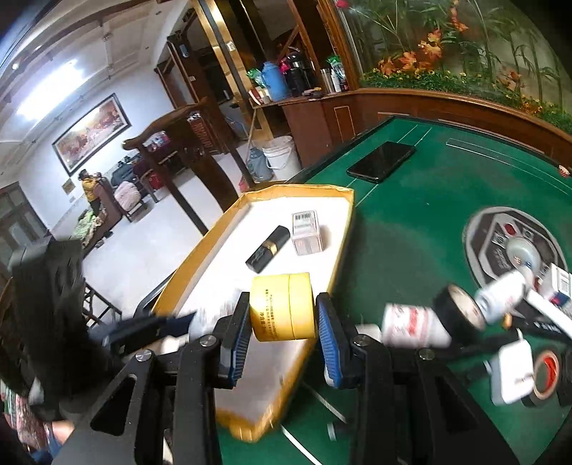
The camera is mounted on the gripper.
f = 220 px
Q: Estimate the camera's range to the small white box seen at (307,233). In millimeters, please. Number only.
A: 254
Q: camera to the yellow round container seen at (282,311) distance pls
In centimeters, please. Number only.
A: 10.7
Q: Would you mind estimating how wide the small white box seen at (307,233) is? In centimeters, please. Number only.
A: 3.3
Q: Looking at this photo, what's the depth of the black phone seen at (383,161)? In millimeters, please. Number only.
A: 367
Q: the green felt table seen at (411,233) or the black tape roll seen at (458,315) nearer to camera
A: black tape roll
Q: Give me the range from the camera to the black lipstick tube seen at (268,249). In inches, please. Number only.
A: 10.9
